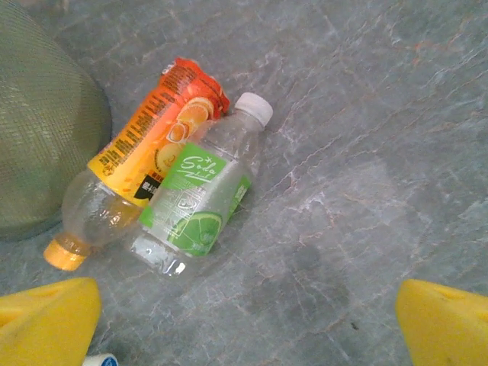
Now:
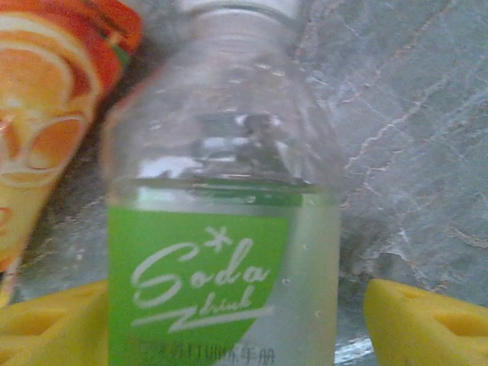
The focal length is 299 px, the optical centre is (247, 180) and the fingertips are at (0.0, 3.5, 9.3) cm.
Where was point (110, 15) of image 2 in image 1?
[222, 101]
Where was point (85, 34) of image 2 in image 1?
[215, 105]
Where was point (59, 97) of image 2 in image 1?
[202, 120]
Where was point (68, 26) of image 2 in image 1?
[213, 102]
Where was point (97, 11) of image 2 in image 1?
[220, 99]
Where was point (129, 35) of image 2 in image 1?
[224, 107]
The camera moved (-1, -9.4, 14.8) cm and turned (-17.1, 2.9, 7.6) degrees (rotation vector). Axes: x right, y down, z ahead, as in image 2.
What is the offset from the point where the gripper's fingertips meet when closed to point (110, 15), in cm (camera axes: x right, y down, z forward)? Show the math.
Match in image 1: (222, 101)
Lens distortion: small
With the camera's turn undone = (222, 101) rotated by (17.1, -2.9, -7.6) degrees = (184, -1)
Shift in x = 184 − 110 = 74 px
Pixels from centre = 184 − 247 = -63 px
Depth = (focal length × move right − pixels from centre × move ahead) ÷ shift = (299 × (-1) − (-63) × 14.8) ÷ 74 = (-299 − (-932.4)) ÷ 74 = 633.4 ÷ 74 = 8.6 cm
Right of the camera = (x − centre x) × depth ÷ focal length = (110 − 247) × 8.6 ÷ 299 = -3.9 cm
Down from the camera = (y − centre y) × depth ÷ focal length = (15 − 180) × 8.6 ÷ 299 = -4.7 cm
From the fingertips = (right, down, depth) − fingertips = (-3.9, -4.7, 8.6) − (0.0, 3.5, 9.3) = (-3.9, -8.2, -0.7) cm
Between the fingers? no
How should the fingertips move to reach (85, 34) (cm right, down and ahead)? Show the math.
Match in image 1: (215, 105)
Lens distortion: small
With the camera's turn undone = (215, 105) rotated by (17.1, -2.9, -7.6) degrees = (177, 5)
Shift in x = 177 − 85 = 92 px
Pixels from centre = 177 − 247 = -70 px
Depth = (focal length × move right − pixels from centre × move ahead) ÷ shift = (299 × (-1) − (-70) × 14.8) ÷ 92 = (-299 − (-1036)) ÷ 92 = 737 ÷ 92 = 8.0 cm
Right of the camera = (x − centre x) × depth ÷ focal length = (85 − 247) × 8.0 ÷ 299 = -4.3 cm
Down from the camera = (y − centre y) × depth ÷ focal length = (34 − 180) × 8.0 ÷ 299 = -3.9 cm
From the fingertips = (right, down, depth) − fingertips = (-4.3, -3.9, 8.0) − (0.0, 3.5, 9.3) = (-4.3, -7.4, -1.3) cm
Between the fingers? no
